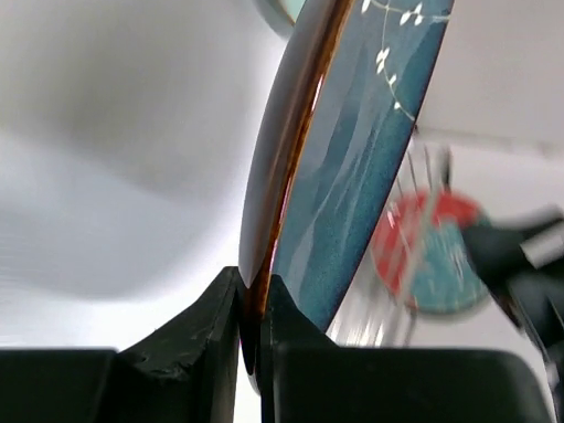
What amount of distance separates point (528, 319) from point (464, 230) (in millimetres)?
94

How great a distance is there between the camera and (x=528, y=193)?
918 mm

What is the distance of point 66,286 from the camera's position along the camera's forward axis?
21.5cm

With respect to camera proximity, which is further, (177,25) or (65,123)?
(177,25)

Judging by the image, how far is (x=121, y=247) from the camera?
245 millimetres

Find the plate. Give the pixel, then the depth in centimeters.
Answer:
(380,150), 24.3 centimeters

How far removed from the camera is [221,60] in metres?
0.292

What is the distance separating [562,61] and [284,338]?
0.714 metres

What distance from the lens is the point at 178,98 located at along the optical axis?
0.858ft

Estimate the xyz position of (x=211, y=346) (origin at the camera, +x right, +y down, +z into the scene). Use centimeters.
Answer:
(-1.3, 2.5, 8.0)

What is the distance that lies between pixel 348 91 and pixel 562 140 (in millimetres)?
837

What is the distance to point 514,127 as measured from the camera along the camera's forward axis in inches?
33.88

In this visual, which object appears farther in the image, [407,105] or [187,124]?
[187,124]

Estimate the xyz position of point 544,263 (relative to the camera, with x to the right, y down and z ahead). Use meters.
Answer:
(0.247, 0.049, 0.411)

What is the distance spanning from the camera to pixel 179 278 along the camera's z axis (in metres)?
0.302

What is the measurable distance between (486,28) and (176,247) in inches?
21.92

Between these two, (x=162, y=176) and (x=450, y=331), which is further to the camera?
(x=450, y=331)

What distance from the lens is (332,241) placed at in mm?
224
